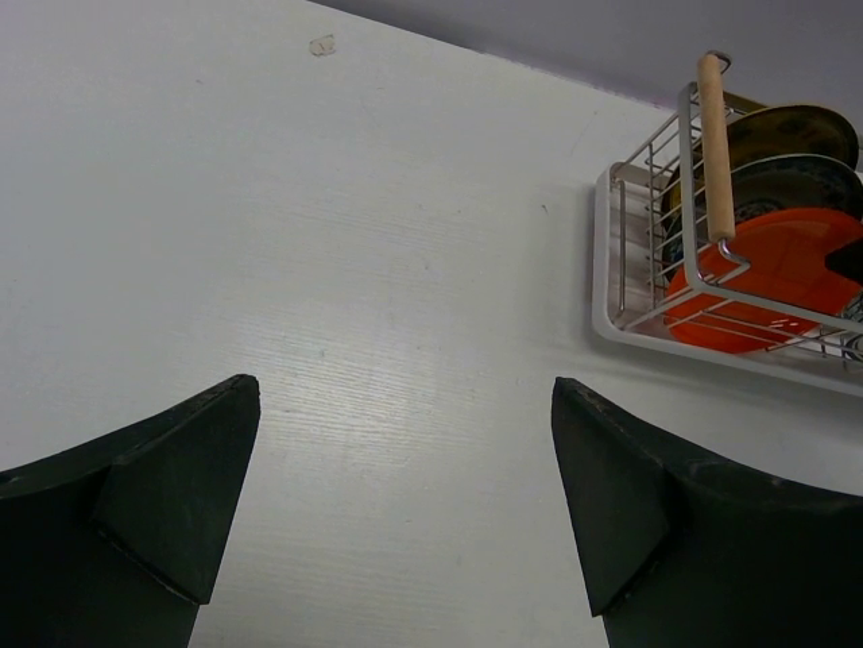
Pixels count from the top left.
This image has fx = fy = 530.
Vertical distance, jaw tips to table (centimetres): 27.0
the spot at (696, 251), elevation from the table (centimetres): 14.6
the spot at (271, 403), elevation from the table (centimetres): 0.0
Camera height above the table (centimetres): 41.4
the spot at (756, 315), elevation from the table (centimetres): 9.7
